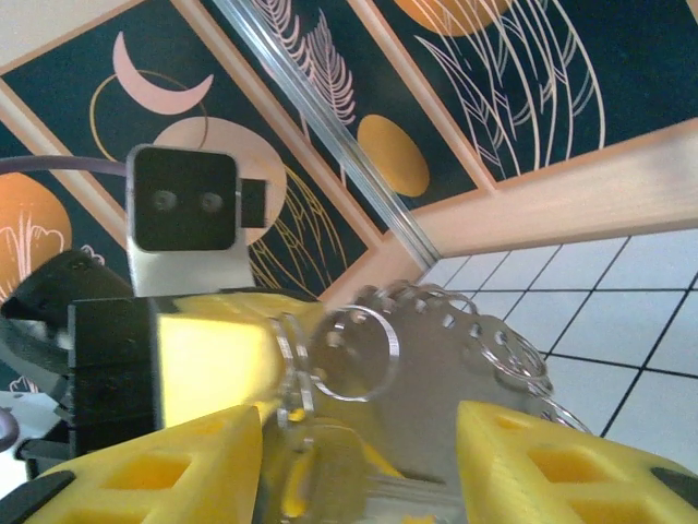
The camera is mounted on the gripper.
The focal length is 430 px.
### Could you figure out which of the spot at <212, 61> and the spot at <389, 225> is farther away?
1: the spot at <389, 225>
2: the spot at <212, 61>
1

### How far does the spot at <389, 225> sit from the spot at <620, 24>?
1: 55.7 cm
2: 120.0 cm
1

### Give me the depth of the spot at <618, 346>.
1: 40.7 cm
2: 27.7 cm
1

### Is the distance from the camera to the spot at <602, 132> greater than the distance to the spot at <620, 24>?
1: No
2: Yes
2

